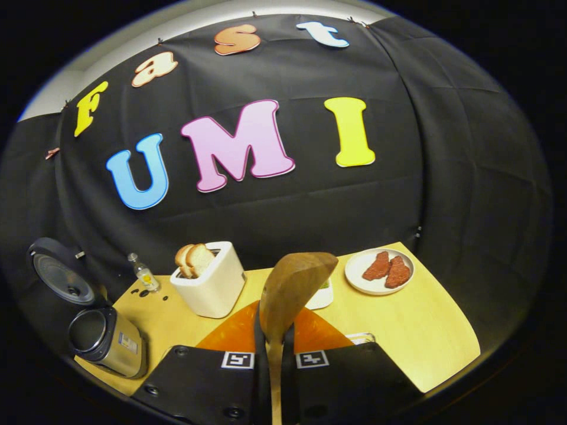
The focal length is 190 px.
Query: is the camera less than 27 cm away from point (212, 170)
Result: Nope
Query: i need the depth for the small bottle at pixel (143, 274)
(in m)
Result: 0.513
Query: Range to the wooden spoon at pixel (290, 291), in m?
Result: 0.077
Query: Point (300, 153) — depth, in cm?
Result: 62.9
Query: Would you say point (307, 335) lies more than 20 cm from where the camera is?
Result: Nope
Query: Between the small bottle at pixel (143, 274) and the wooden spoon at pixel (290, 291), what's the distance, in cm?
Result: 70.2
